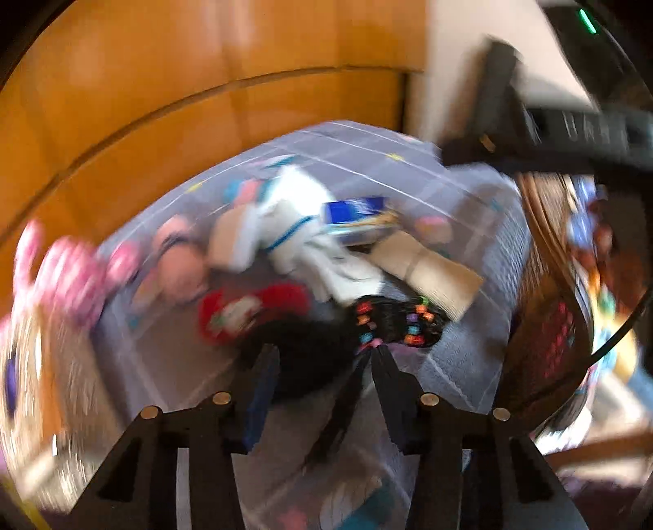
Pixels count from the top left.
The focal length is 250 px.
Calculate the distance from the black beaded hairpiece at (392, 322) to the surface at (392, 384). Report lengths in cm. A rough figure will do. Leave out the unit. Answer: 11
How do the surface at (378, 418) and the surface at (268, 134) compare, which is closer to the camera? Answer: surface at (378, 418)
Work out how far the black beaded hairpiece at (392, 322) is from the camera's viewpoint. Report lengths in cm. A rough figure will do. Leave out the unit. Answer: 19
